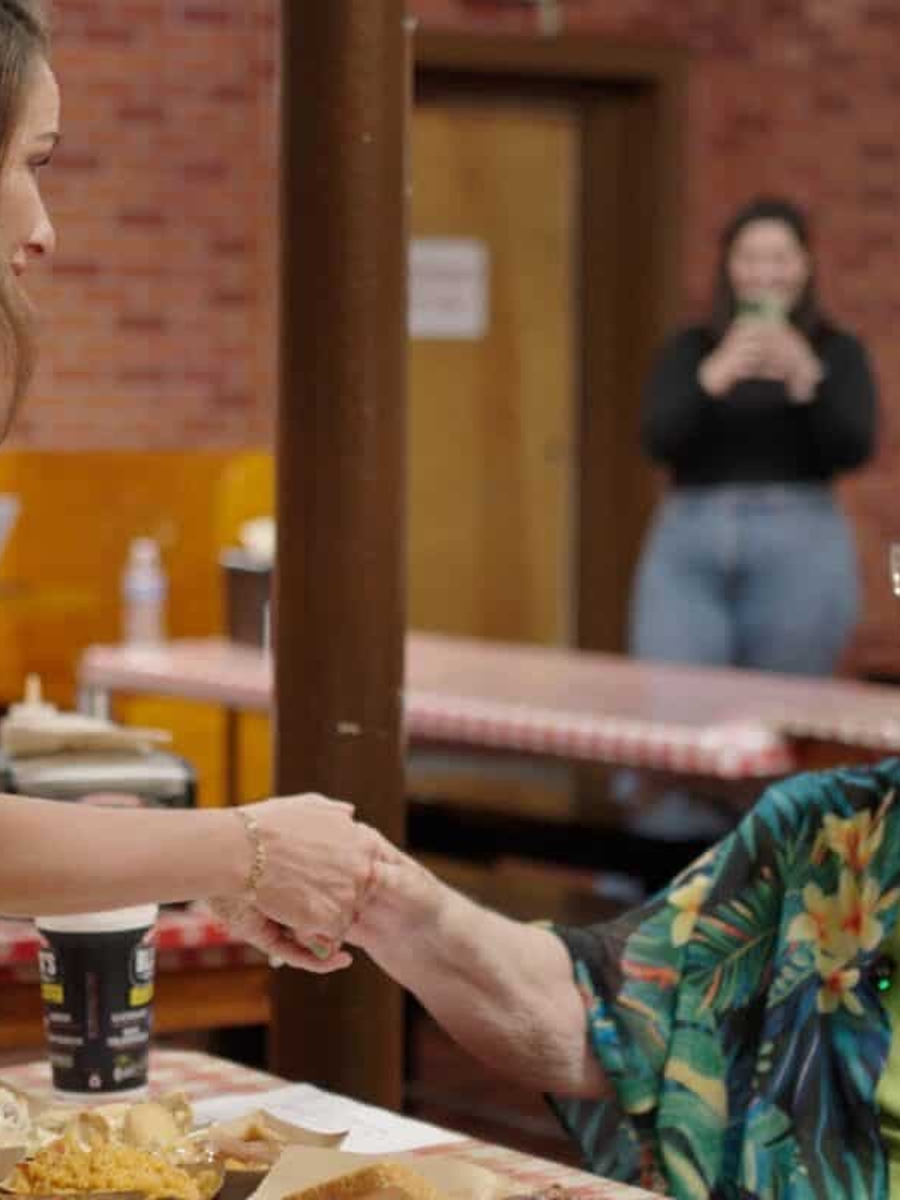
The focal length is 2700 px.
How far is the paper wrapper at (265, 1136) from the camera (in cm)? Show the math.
Edge pixels: (219, 1160), (340, 1130)
Actual span ~ 9.5 cm
Span in the image = sqrt((340 - 219)**2 + (1160 - 1130)**2) = 125 px
Distance from the camera = focal length * actual span / span in the image = 2700 * 9.5 / 125 = 205.2 cm
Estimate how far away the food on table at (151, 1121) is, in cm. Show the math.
Edge pixels: (120, 1124), (190, 1124)
Actual span ~ 5.3 cm
Span in the image = 190 - 120 = 70 px
Distance from the camera = focal length * actual span / span in the image = 2700 * 5.3 / 70 = 204.4 cm
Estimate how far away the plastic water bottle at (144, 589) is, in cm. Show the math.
Edge pixels: (144, 536), (144, 643)
Actual span ~ 26.7 cm
Span in the image = 643 - 536 = 107 px
Distance from the camera = focal length * actual span / span in the image = 2700 * 26.7 / 107 = 673.7 cm
